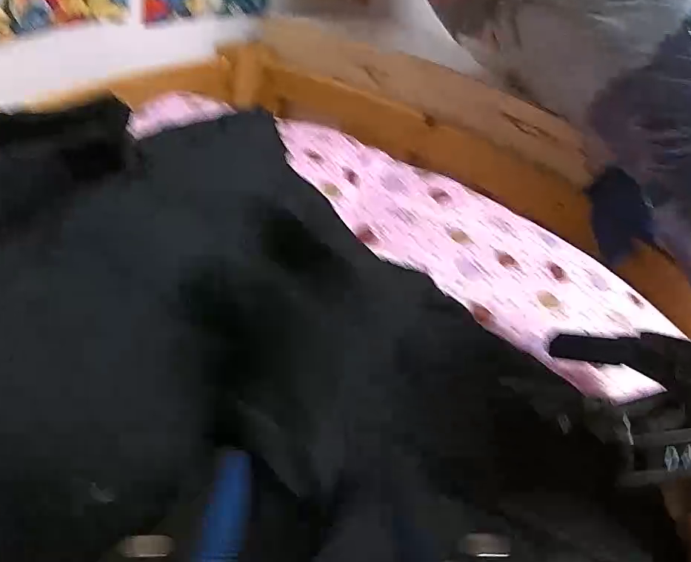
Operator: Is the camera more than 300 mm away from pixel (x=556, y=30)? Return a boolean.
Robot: True
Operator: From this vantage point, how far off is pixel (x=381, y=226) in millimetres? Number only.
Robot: 361
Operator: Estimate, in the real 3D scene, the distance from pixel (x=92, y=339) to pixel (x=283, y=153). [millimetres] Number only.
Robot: 207
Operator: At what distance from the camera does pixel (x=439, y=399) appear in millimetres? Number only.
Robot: 237
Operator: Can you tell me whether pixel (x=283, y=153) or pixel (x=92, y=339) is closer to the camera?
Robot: pixel (x=92, y=339)
